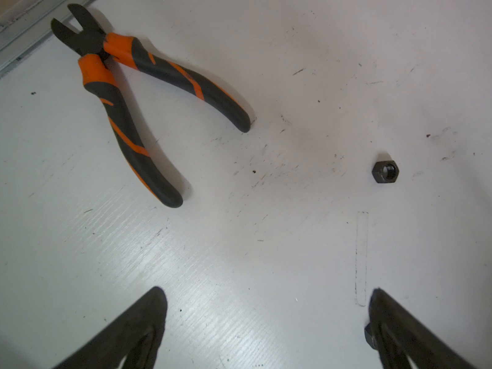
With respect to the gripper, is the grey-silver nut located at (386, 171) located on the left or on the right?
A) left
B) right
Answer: B)
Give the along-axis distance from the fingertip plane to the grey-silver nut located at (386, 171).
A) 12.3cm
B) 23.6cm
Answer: A)
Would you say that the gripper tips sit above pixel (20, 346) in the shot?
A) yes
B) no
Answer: A)
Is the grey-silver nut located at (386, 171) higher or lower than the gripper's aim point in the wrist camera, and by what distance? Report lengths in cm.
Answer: 0.8cm up
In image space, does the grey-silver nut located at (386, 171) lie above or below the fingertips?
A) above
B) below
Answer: A)
